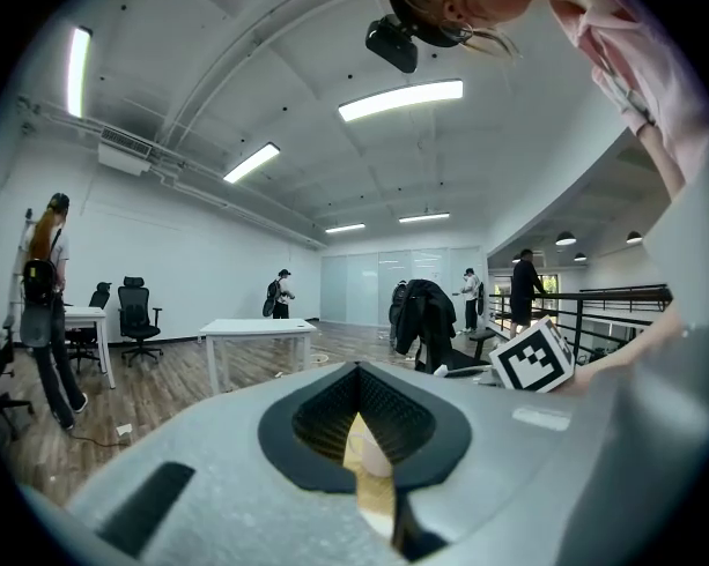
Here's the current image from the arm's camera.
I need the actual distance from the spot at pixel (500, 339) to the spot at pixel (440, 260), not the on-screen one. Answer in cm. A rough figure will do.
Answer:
252 cm
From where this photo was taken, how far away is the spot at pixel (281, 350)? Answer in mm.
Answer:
2727 mm
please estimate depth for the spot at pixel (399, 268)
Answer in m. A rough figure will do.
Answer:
4.94 m
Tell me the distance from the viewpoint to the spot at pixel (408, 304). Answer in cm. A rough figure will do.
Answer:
134 cm
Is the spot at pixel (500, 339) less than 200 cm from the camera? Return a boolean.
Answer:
false
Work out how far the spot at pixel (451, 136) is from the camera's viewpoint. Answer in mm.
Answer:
2225 mm
